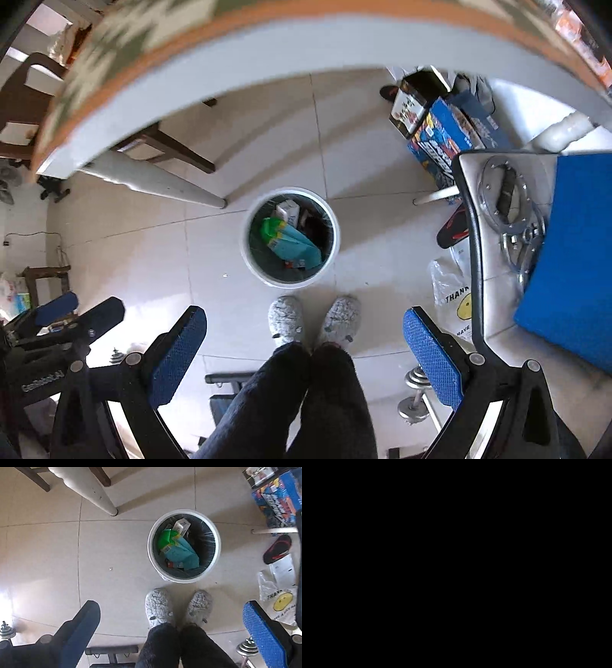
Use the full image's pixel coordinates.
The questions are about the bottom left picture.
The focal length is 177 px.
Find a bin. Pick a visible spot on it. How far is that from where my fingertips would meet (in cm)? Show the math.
Where the fingertips would meet: pixel (169, 596), depth ≈ 13.1 cm
Bin: pixel (152, 553), depth ≈ 58.2 cm
Forward = object depth - fingertip depth = 58.2 - 13.1 = 45.1 cm
Right of the fingertips ≈ -5.6 cm
Down from the fingertips ≈ -2.6 cm
Total distance = √(forward² + right² + down²) = √(45.1² + (-5.6)² + (-2.6)²) = 45.5 cm
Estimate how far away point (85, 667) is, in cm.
78.7
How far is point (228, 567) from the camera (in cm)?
87.8
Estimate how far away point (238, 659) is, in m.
0.87
